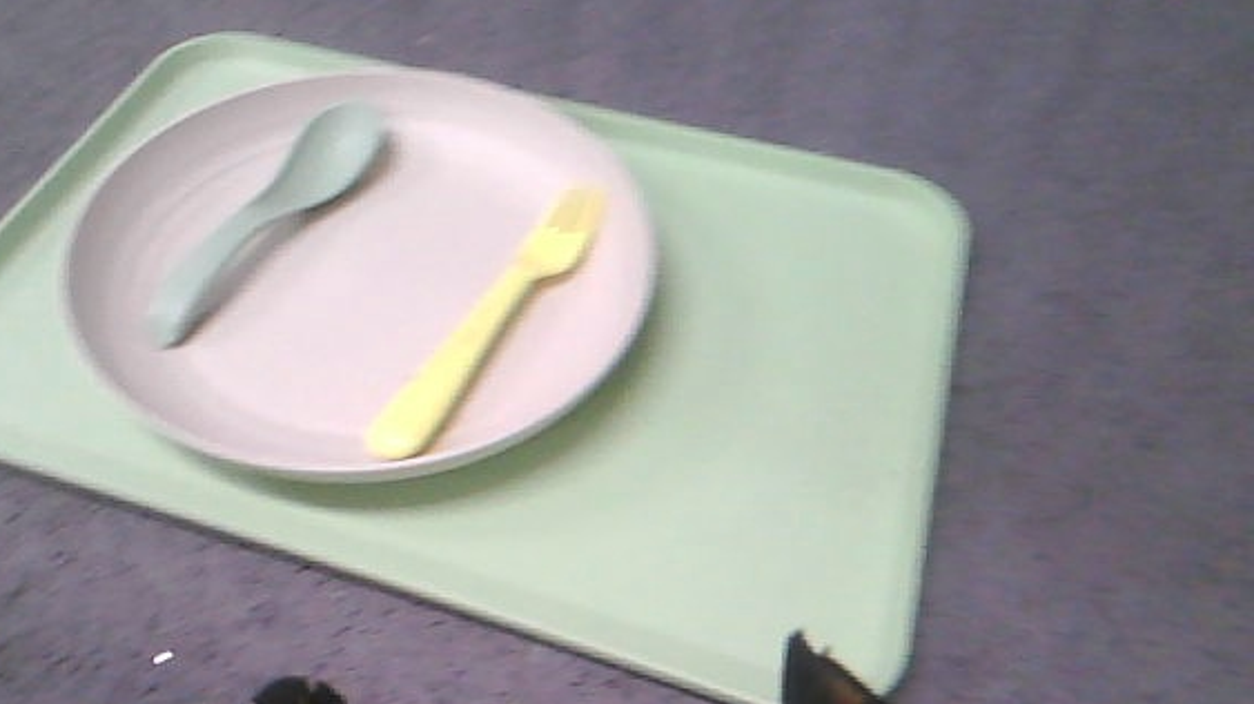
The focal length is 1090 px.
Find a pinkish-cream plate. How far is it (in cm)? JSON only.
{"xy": [277, 386], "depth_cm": 41.3}
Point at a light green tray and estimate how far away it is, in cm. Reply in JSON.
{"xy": [731, 497], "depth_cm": 38.5}
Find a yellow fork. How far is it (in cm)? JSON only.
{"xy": [419, 408], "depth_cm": 39.6}
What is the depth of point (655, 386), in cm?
41.4
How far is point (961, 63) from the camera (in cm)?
54.5
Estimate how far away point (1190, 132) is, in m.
0.510
